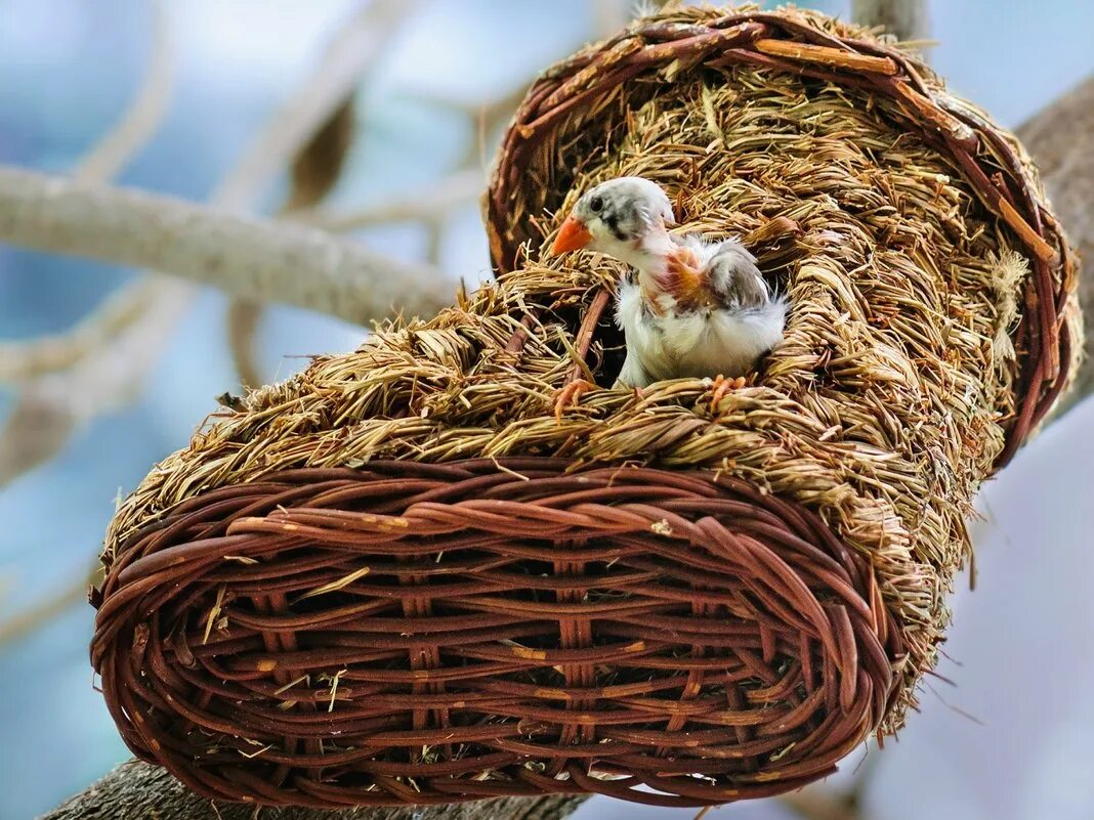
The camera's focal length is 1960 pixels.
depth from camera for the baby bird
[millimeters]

410mm

